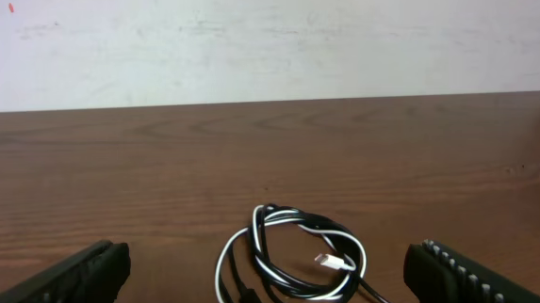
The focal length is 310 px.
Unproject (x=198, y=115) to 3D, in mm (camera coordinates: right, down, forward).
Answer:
(-128, -65, 547)

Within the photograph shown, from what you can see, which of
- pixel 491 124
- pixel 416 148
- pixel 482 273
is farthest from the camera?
pixel 491 124

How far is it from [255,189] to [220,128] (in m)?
0.17

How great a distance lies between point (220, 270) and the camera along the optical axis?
0.28 m

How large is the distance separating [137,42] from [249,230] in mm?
373

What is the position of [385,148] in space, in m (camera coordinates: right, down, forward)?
(0.190, -0.005, 0.501)

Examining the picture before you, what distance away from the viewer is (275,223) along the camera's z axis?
331 millimetres

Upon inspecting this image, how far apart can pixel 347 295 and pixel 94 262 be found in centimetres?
24.0

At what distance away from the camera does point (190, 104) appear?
577 millimetres

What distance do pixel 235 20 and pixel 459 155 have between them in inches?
17.25

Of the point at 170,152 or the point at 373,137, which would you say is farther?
the point at 373,137

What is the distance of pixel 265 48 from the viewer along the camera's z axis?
0.56 m

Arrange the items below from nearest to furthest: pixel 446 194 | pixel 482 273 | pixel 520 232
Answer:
pixel 482 273
pixel 520 232
pixel 446 194

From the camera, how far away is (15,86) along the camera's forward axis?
1.575ft

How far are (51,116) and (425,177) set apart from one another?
599mm

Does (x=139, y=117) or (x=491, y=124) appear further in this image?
(x=491, y=124)

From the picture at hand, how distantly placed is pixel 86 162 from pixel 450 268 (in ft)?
1.45

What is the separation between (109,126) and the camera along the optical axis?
0.49 meters

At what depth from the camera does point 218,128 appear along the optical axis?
0.51m

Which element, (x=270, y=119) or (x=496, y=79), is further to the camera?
(x=496, y=79)

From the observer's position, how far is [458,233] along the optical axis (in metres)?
0.35

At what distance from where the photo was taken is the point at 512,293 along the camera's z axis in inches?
2.49

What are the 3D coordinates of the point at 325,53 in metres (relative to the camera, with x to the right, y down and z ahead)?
(0.109, -0.194, 0.602)
